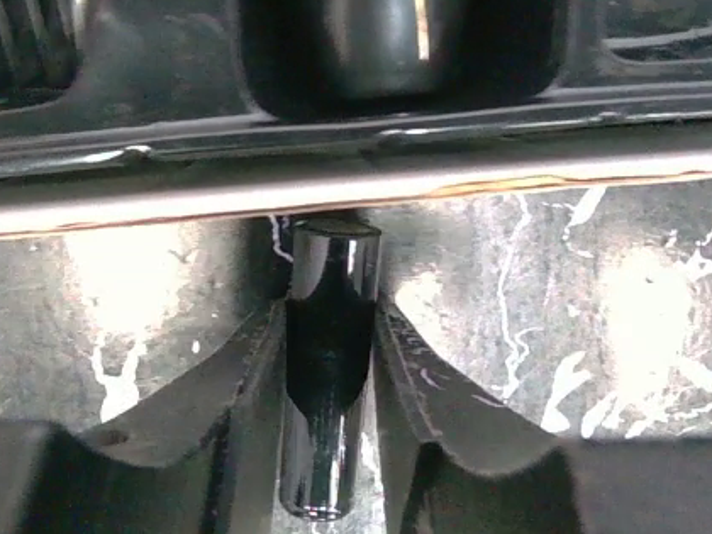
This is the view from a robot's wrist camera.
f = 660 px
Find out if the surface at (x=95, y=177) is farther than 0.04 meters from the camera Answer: yes
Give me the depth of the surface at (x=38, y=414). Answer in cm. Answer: 15.3 centimeters
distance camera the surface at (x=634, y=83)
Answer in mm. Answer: 92 millimeters
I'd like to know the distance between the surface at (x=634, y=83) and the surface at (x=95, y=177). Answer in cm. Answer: 7.6 centimeters
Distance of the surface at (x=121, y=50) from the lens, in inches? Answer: 3.3 inches
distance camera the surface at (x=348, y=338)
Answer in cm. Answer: 13.5 centimeters
